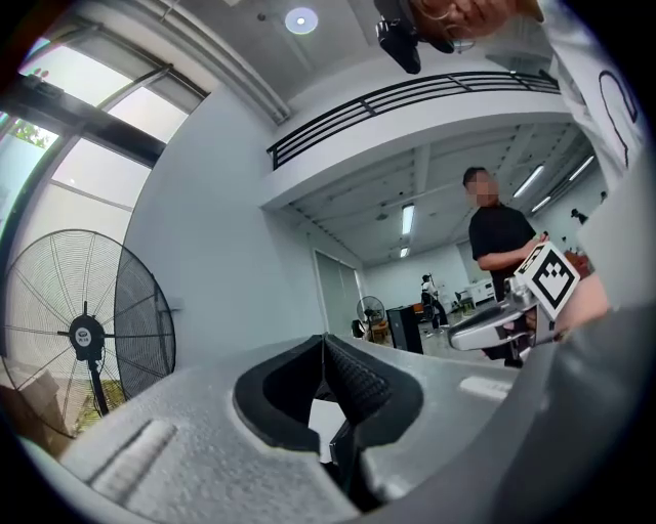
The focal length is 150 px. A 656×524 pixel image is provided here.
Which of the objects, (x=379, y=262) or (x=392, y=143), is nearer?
(x=392, y=143)

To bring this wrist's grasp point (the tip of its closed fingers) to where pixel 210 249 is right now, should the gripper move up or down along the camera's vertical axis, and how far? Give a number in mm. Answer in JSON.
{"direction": "up", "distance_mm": 142}

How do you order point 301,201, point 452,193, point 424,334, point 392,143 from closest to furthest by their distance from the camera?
point 392,143, point 301,201, point 452,193, point 424,334

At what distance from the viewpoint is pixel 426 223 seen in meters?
3.57

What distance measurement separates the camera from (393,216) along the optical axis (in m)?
3.02

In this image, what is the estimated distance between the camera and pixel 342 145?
1386mm

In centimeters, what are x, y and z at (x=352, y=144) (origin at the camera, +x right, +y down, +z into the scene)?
(28.0, -117.2, 134.2)

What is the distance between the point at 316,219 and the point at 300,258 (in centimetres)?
86.2

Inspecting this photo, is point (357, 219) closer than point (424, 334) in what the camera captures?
Yes

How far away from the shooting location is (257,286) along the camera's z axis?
4.632 ft

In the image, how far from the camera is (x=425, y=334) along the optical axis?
137.75 inches

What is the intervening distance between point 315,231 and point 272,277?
1.52m

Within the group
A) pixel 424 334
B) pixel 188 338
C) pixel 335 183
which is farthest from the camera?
pixel 424 334

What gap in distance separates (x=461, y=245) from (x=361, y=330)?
446.3 cm

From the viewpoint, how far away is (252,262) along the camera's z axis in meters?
1.44

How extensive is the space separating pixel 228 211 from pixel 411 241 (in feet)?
15.60

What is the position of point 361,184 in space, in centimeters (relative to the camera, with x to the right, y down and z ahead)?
(52.5, -108.0, 204.6)

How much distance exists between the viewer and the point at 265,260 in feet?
5.31

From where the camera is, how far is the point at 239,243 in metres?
1.35

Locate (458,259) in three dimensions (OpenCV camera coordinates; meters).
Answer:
(4.515, -0.030, 4.263)

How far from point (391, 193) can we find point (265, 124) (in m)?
2.80

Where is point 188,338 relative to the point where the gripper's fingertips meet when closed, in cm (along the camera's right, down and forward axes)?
(-86.6, 44.0, 61.7)

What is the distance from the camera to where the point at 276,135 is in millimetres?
2570

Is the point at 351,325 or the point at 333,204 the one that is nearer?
the point at 333,204

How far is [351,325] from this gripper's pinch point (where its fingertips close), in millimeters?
4111

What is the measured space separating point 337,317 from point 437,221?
3.56 meters

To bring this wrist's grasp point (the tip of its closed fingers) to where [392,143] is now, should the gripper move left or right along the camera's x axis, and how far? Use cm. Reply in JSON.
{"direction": "right", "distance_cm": 63.5}
